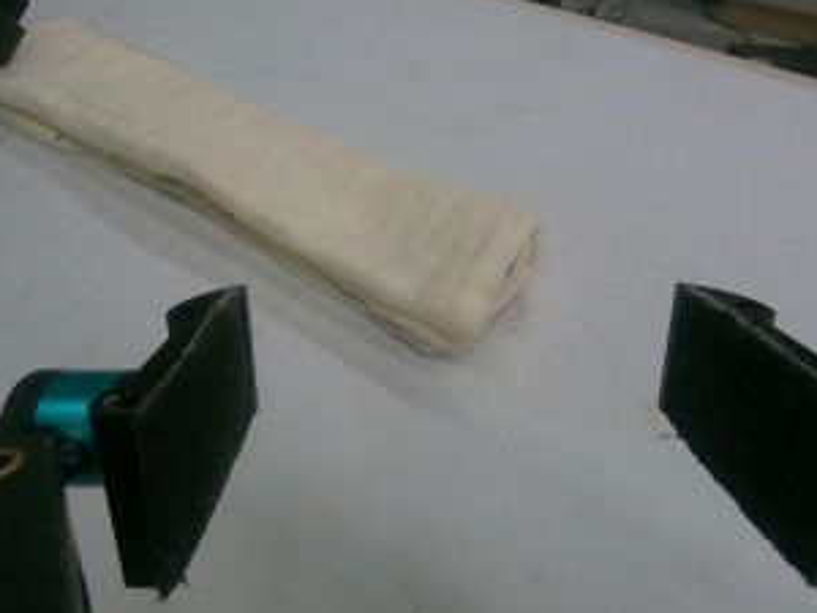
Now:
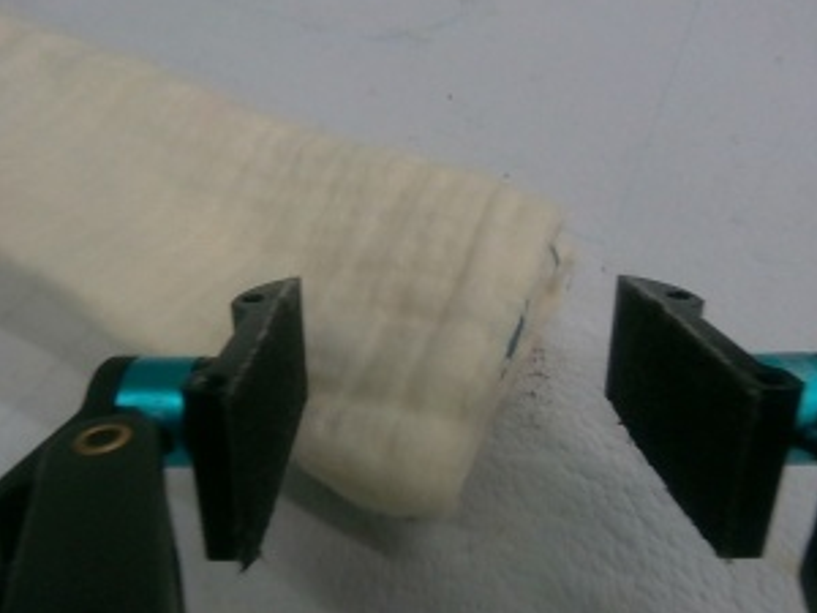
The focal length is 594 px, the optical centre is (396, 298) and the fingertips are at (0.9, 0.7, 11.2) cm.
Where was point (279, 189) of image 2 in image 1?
[384, 197]
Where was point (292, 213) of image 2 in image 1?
[392, 209]
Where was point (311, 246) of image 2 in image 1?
[402, 225]
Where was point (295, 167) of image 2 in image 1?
[395, 187]
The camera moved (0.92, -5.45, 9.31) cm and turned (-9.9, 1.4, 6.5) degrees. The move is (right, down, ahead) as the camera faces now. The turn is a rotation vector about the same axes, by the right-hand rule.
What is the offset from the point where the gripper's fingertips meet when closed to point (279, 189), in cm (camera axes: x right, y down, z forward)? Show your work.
Same point in image 1: (384, 197)
Lens distortion: small
Without the rotation = (384, 197) rotated by (9.9, -1.4, -6.5) degrees = (351, 90)
Shift in y = 90 - 189 = -99 px
Pixels from centre = 90 - 298 = -208 px
Depth = (focal length × move down - pixels from centre × move ahead) / shift = (594 × (-5.45) - (-208) × 9.31) / (-99) = (-3237.3 - (-1936.48)) / (-99) = -1300.82 / (-99) = 13.1 cm
Right of the camera = (x - centre x) × depth / focal length = (279 - 396) × 13.1 / 594 = -2.6 cm
Down from the camera = (y - centre y) × depth / focal length = (189 - 298) × 13.1 / 594 = -2.4 cm
From the fingertips = (right, down, depth) - fingertips = (-2.6, -2.4, 13.1) - (0.9, 0.7, 11.2) = (-3.5, -3.1, 1.9) cm
Between the fingers? no
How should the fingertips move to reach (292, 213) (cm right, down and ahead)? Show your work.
Same point in image 1: (392, 209)
Lens distortion: small
Without the rotation = (392, 209) rotated by (9.9, -1.4, -6.5) degrees = (361, 102)
Shift in y = 102 - 213 = -111 px
Pixels from centre = 102 - 298 = -196 px
Depth = (focal length × move down - pixels from centre × move ahead) / shift = (594 × (-5.45) - (-196) × 9.31) / (-111) = (-3237.3 - (-1824.76)) / (-111) = -1412.54 / (-111) = 12.7 cm
Right of the camera = (x - centre x) × depth / focal length = (292 - 396) × 12.7 / 594 = -2.2 cm
Down from the camera = (y - centre y) × depth / focal length = (213 - 298) × 12.7 / 594 = -1.8 cm
From the fingertips = (right, down, depth) - fingertips = (-2.2, -1.8, 12.7) - (0.9, 0.7, 11.2) = (-3.1, -2.5, 1.5) cm
Between the fingers? no
